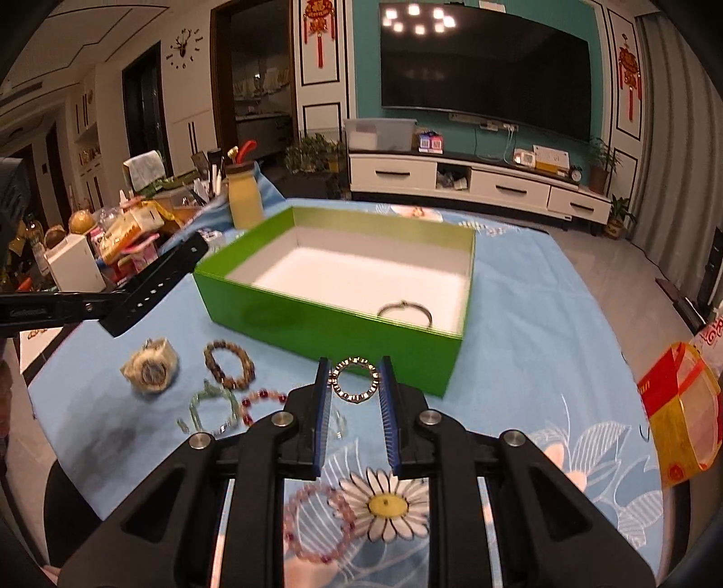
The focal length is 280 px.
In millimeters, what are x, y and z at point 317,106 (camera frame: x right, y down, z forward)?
(-317, -1492, 1834)

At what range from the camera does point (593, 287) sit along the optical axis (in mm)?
1109

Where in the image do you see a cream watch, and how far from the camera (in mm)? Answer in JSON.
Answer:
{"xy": [151, 366], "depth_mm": 209}

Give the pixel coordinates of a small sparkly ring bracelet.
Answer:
(354, 379)

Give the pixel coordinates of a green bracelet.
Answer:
(208,407)

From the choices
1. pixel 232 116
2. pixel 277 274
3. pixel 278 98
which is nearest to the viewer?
pixel 277 274

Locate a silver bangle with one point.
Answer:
(406,309)

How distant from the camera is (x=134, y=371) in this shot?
0.20 meters

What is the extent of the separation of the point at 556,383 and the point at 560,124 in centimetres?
221.9

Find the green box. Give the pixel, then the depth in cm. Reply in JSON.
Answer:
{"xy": [326, 326], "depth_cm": 21.9}

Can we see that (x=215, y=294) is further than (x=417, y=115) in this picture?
No

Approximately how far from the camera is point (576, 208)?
148.7 centimetres

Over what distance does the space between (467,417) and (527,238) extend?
0.43 meters

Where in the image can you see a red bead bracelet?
(262, 400)

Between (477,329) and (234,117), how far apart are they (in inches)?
119.43

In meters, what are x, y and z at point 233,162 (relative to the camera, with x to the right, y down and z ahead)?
(-0.257, -0.273, 0.490)

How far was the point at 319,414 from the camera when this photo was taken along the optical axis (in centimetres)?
8.3

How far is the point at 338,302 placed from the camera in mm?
328

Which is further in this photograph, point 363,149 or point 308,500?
point 363,149

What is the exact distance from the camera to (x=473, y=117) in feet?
5.36

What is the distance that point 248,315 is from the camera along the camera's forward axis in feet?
0.84

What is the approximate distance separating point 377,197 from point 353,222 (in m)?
1.67

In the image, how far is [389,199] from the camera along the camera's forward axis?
1.93 m
